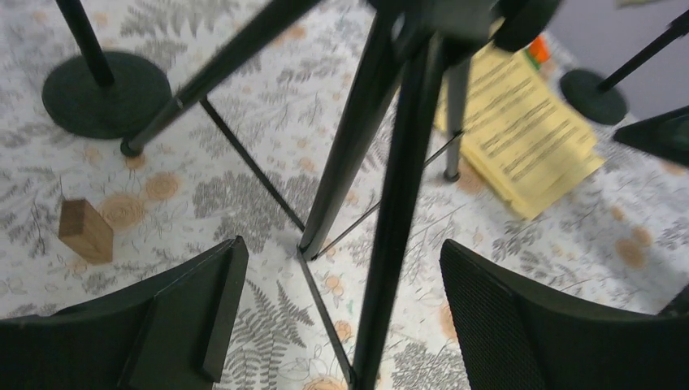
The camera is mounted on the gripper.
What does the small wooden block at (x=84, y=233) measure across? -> 3.0 cm
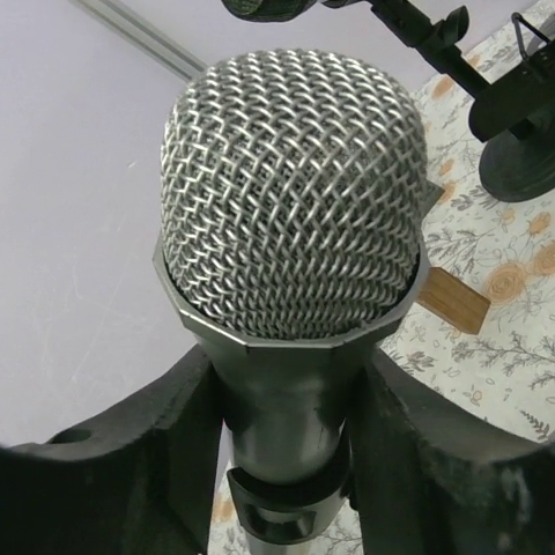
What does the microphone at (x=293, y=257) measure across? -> 5.2 cm
